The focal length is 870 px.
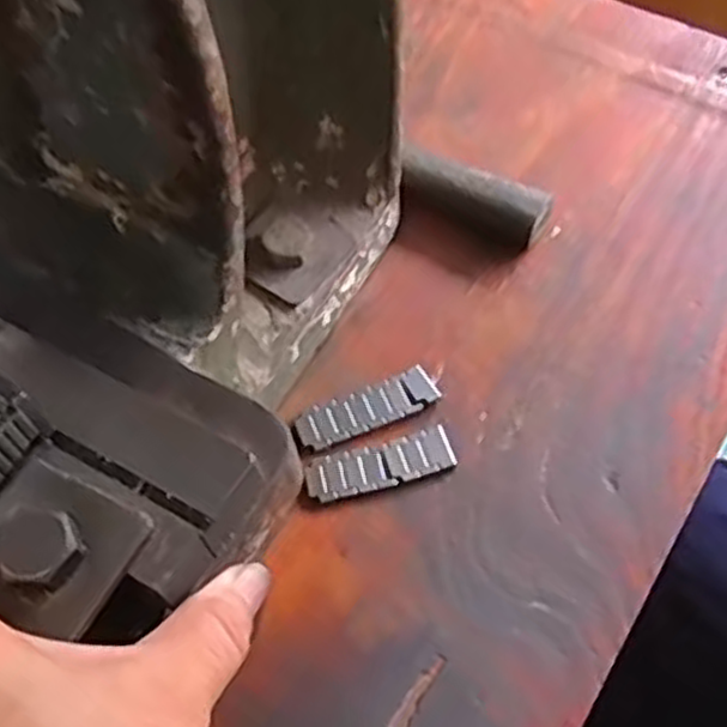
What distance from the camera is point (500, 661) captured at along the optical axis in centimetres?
27.9

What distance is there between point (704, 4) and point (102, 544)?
98.9cm

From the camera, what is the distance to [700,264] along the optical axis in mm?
356

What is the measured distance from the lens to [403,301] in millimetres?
362

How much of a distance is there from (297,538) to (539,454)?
9.4 centimetres

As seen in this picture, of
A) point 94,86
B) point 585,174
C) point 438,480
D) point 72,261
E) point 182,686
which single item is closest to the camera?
point 182,686

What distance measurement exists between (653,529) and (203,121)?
198 millimetres

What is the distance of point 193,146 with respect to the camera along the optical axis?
23.6 centimetres

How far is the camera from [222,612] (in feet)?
0.687

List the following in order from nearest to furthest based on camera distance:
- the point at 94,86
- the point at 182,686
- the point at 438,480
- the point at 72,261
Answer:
the point at 182,686
the point at 94,86
the point at 72,261
the point at 438,480

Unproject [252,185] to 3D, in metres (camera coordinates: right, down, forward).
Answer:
(-0.045, -0.072, 0.368)

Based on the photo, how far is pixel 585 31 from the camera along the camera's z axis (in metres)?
0.439

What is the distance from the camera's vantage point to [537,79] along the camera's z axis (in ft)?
1.381

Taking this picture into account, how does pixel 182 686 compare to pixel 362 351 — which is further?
pixel 362 351

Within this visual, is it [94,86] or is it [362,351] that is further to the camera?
[362,351]

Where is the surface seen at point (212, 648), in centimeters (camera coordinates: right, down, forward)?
(-3.6, 6.7, 20.0)

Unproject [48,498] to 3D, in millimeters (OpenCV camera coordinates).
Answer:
(-77, 33, 212)

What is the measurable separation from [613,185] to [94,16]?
24.1 centimetres

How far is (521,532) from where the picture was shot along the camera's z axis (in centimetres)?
30.2

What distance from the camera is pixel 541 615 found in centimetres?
28.6

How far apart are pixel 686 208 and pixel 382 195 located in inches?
5.12

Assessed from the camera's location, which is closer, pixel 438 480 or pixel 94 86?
pixel 94 86

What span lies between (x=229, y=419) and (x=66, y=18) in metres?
0.106
